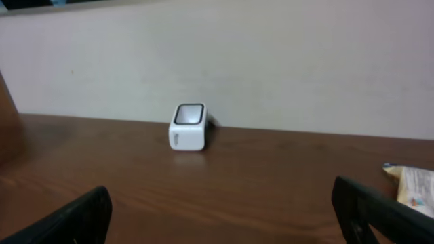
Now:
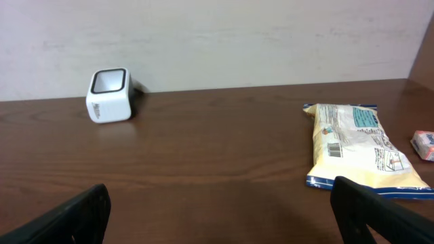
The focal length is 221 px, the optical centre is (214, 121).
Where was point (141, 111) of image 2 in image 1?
[212, 144]
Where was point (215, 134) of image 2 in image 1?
[283, 180]
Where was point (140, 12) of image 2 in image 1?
[224, 57]
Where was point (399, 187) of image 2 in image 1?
out of view
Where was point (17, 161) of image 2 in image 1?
[112, 174]
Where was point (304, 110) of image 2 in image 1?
[385, 169]
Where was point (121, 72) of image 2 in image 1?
[200, 107]
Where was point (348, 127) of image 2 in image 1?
out of view
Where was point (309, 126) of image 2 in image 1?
[391, 188]
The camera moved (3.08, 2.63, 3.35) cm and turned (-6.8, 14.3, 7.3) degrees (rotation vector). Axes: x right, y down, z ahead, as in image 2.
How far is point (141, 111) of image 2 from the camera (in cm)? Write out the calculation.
Match in image 1: (212, 144)
Lens distortion: small
With the camera's turn undone = (212, 144) rotated by (6.8, -14.3, -7.3) degrees = (157, 122)
Disparity in x = 157 − 141 = 16 px
Pixels from centre = 157 − 214 = -57 px
Depth = (focal length × move right − pixels from centre × move ahead) / disparity = (221 × 3.08 − (-57) × 3.35) / 16 = (680.68 − (-190.95)) / 16 = 871.63 / 16 = 54.5 cm
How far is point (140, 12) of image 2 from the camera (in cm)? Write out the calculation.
Match in image 1: (224, 57)
Lens distortion: small
With the camera's turn undone = (224, 57) rotated by (6.8, -14.3, -7.3) degrees = (157, 28)
Disparity in x = 157 − 140 = 17 px
Pixels from centre = 157 − 214 = -57 px
Depth = (focal length × move right − pixels from centre × move ahead) / disparity = (221 × 3.08 − (-57) × 3.35) / 17 = (680.68 − (-190.95)) / 17 = 871.63 / 17 = 51.3 cm
